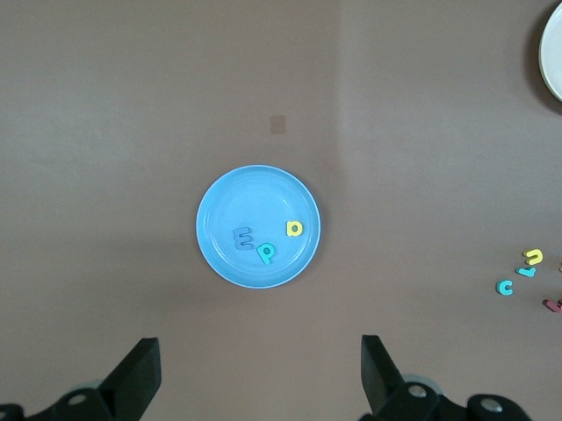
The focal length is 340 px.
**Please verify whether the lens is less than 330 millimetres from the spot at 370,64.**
no

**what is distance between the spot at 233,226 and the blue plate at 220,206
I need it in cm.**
3.8 centimetres

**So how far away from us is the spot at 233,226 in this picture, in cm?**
55.7 centimetres

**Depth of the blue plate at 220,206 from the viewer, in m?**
0.552 metres

